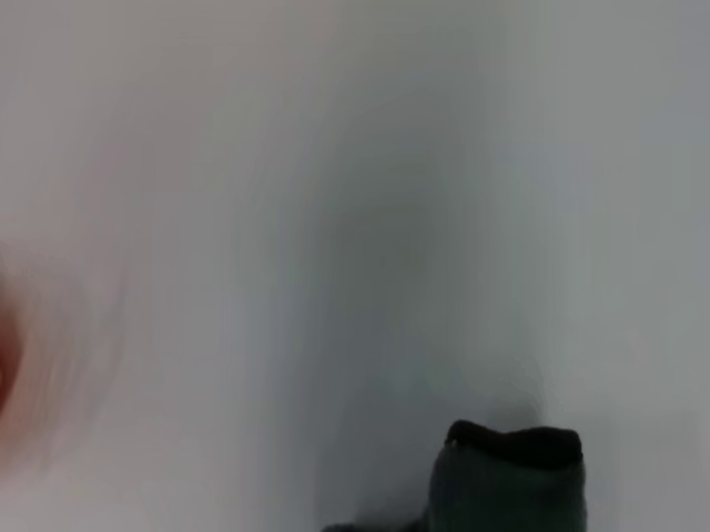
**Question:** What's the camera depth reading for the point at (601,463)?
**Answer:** I'd say 281 mm.

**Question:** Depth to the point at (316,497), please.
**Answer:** Somewhere near 287 mm.

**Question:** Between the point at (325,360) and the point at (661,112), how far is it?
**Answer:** It comes to 176 mm.

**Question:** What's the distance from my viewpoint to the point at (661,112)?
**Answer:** It's about 293 mm away.

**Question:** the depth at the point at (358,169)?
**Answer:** It's 298 mm away.

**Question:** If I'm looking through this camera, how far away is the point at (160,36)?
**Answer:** Close to 309 mm.

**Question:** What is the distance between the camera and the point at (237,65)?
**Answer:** I'd estimate 306 mm.

